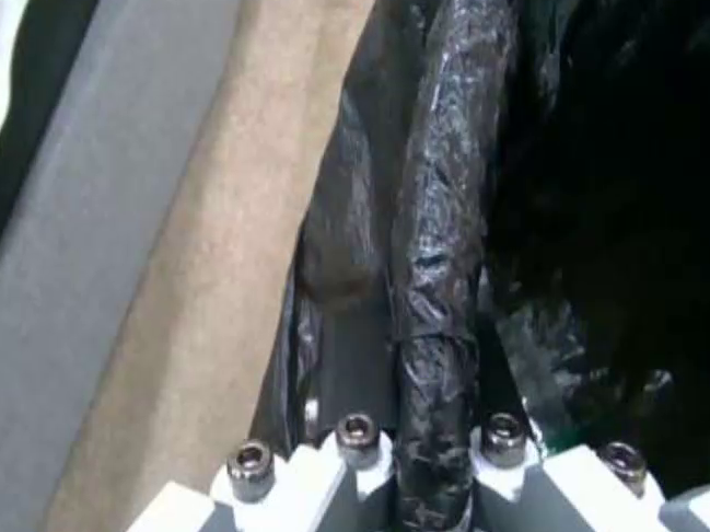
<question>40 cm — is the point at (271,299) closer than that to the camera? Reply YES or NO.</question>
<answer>NO</answer>
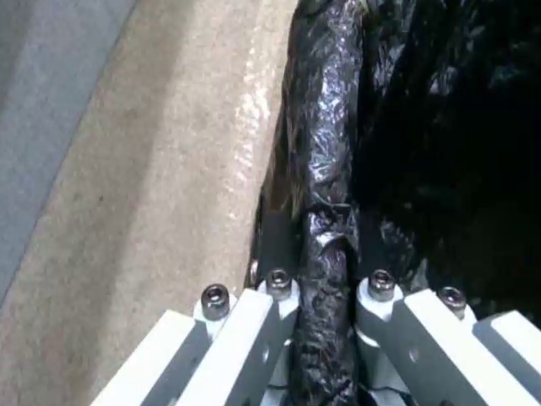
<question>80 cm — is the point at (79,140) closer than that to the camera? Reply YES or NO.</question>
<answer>YES</answer>
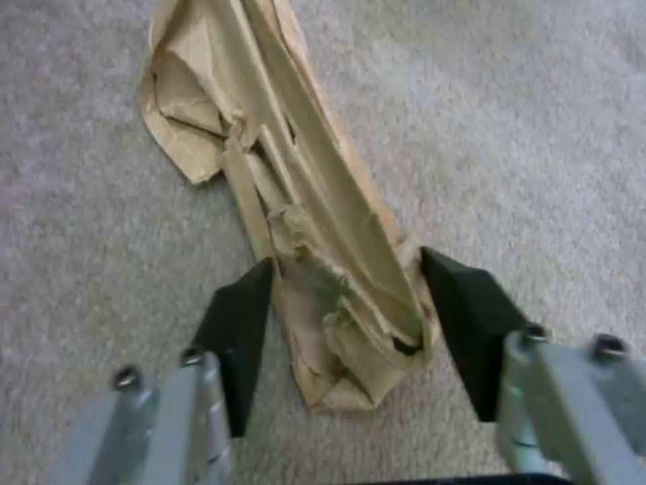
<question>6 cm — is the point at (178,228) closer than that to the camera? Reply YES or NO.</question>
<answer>NO</answer>
